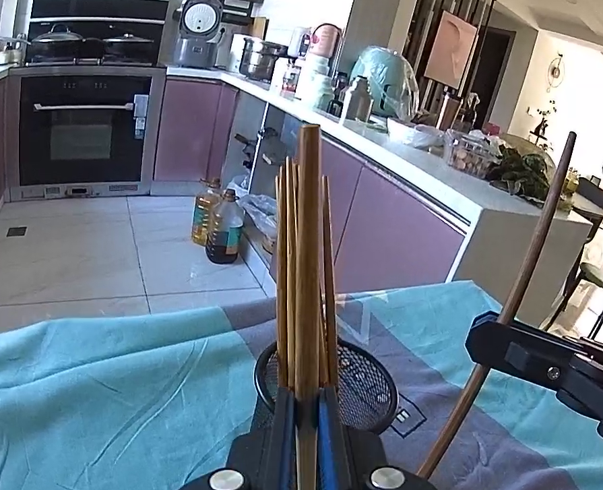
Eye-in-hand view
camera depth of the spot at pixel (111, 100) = 204 cm
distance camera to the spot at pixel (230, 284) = 182 cm
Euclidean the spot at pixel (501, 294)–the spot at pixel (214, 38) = 231 cm
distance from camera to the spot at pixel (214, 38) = 240 cm
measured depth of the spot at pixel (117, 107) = 207 cm
